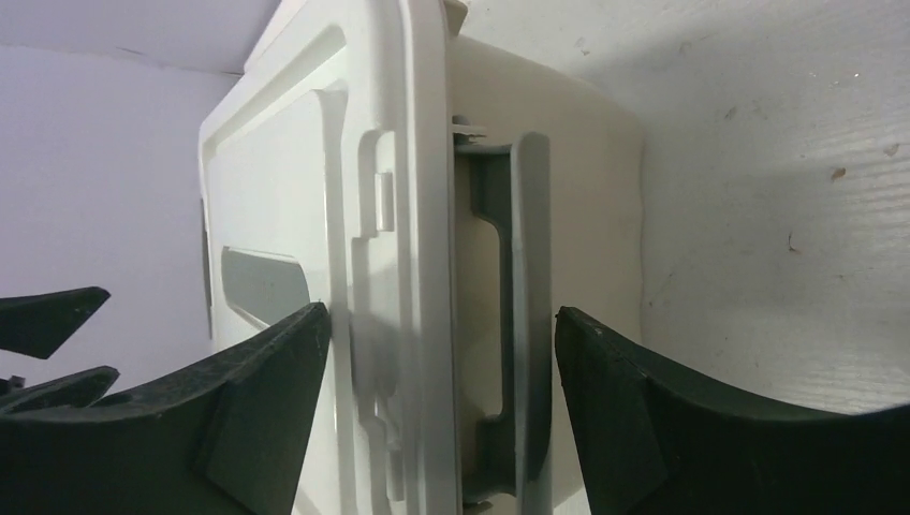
[request] Work out how far the gripper fingertips are from the lid. Tell me briefly.
[reply] The straight-line distance between the gripper tips and the lid is 6 cm.
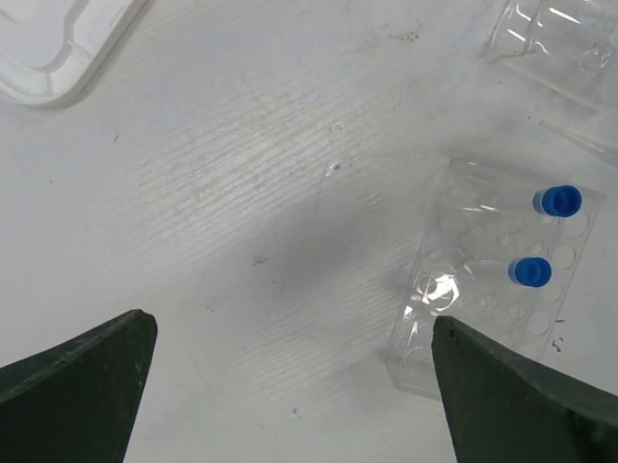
[request] Work out how far the gripper fingertips are from the white lid. Tell me briefly.
[reply] The straight-line distance between the gripper tips and the white lid is 23 cm.
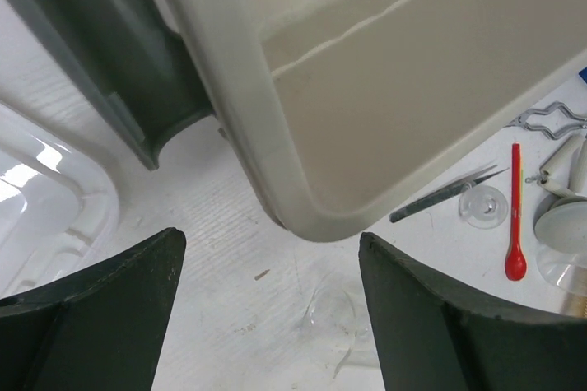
[request] Work out how far the gripper fingertips are from the white lid @ x=28, y=205. Tell me briefly.
[reply] The straight-line distance between the gripper tips and the white lid @ x=28, y=205 is 14 cm.
